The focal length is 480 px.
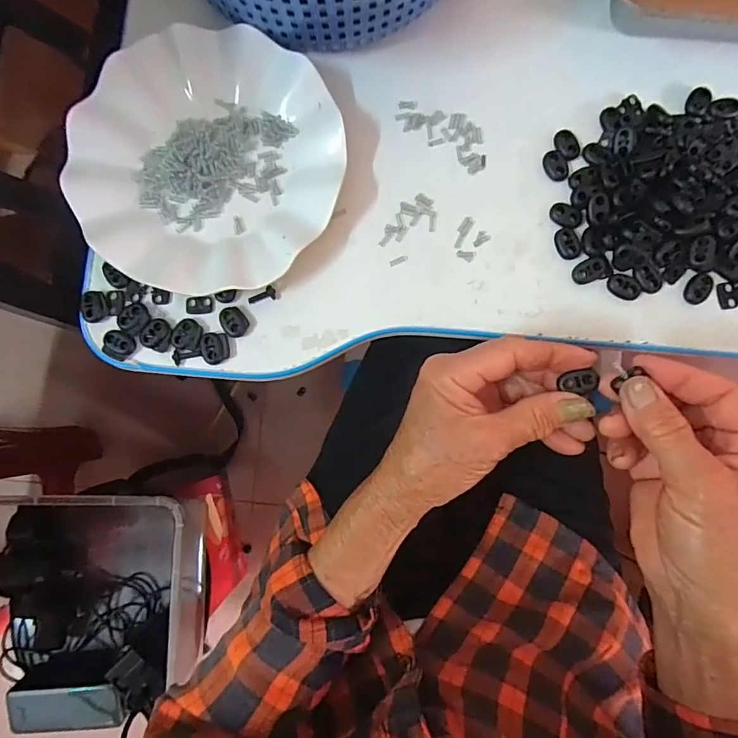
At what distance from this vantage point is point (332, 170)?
31.8 centimetres

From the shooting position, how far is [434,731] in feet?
0.886

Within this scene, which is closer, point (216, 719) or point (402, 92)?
point (216, 719)

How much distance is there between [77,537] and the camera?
2.025 feet

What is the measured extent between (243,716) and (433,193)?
0.354 meters

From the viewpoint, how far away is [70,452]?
2.946 ft

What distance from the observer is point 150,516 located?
25.12 inches

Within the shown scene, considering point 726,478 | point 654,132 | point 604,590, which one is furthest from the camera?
point 604,590

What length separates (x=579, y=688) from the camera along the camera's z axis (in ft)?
1.122

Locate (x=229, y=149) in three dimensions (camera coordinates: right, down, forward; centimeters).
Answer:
(-9.7, -15.3, 33.1)

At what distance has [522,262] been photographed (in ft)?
1.056

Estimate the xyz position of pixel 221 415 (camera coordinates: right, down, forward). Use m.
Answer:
(-0.301, 0.095, 0.974)

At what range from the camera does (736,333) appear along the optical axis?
0.319 m

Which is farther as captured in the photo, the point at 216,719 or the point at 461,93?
the point at 461,93

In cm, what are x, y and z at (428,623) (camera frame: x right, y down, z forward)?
(4.5, 19.2, 35.9)

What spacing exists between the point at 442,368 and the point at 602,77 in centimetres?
25.3

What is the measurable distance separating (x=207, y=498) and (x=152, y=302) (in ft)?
1.902

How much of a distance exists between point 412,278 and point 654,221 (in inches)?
6.26

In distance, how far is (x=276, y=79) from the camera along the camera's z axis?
33.0 cm

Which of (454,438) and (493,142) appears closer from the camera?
(454,438)

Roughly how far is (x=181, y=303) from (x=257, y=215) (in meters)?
0.080

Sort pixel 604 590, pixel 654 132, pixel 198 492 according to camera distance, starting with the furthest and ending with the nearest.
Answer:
1. pixel 198 492
2. pixel 604 590
3. pixel 654 132

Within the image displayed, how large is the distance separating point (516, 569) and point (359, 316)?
247 millimetres
